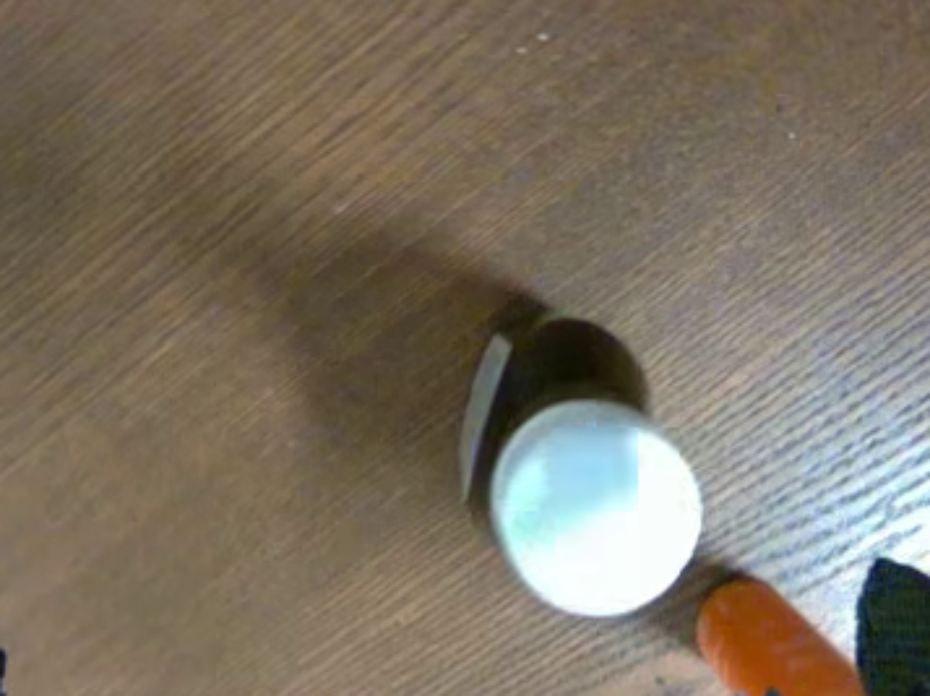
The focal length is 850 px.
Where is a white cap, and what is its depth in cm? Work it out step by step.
Pixel: (592, 504)
Endpoints: (514, 428), (671, 585)
Size in the image = √((671 - 514)² + (585 - 428)²) = 222 px
Actual size ≈ 3.3 cm
Distance = focal length · actual size / size in the image = 850 · 3.3 / 222 = 12.6 cm
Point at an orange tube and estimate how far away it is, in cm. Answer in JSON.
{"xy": [780, 684], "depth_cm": 18.6}
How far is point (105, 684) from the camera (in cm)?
25.1
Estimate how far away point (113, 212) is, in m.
0.243
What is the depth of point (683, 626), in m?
0.237
